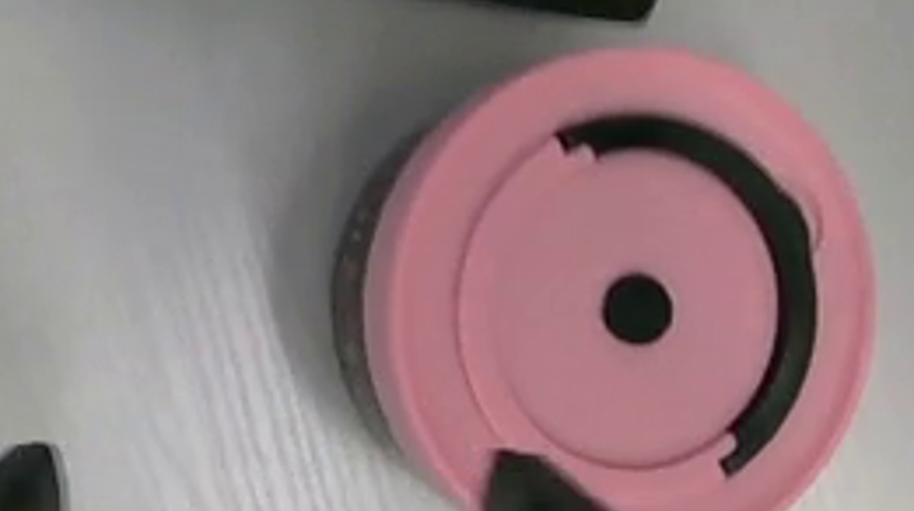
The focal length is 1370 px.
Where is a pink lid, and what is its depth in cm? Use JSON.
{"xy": [621, 267], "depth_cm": 31.5}
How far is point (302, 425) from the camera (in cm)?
37.3
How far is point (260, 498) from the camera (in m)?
0.371
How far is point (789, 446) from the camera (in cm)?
32.2
